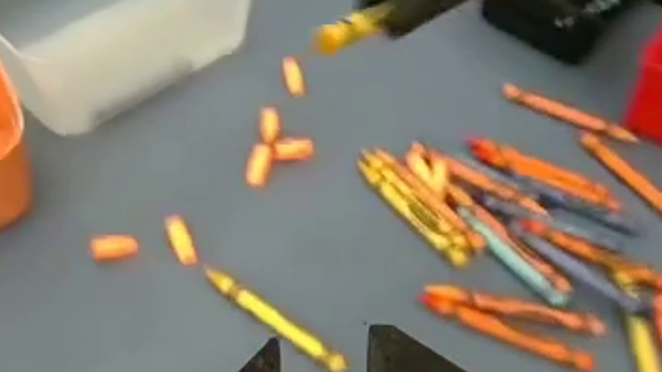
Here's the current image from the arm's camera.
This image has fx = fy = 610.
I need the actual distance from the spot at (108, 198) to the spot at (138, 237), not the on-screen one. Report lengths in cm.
3.6 cm
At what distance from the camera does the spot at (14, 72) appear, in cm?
It's roughly 35.7 cm from the lens.
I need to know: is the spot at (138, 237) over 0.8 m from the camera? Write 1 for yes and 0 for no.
0
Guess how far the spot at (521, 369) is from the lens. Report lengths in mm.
Around 315 mm.
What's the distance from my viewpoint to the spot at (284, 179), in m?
0.383 m from the camera.
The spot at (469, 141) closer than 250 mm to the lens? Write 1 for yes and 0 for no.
0
